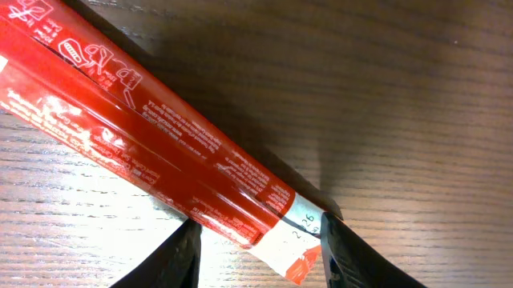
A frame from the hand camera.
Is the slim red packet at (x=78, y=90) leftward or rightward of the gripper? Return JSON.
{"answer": "left"}

